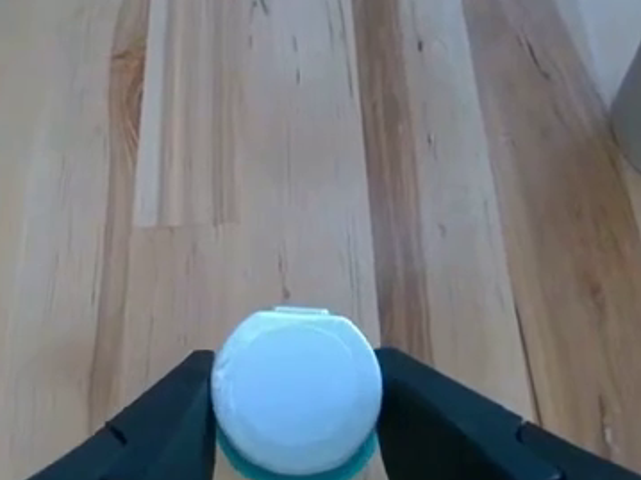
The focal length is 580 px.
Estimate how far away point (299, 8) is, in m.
0.246
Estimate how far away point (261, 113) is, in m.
0.229
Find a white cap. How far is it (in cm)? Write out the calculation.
Pixel: (295, 380)
Opposite edges: (296, 307), (296, 475)
Span in pixels = 475 - 307 = 168 px
Actual span: about 2.6 cm
Depth = focal length * actual span / span in pixels = 580 * 2.6 / 168 = 9.0 cm
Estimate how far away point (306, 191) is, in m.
0.214
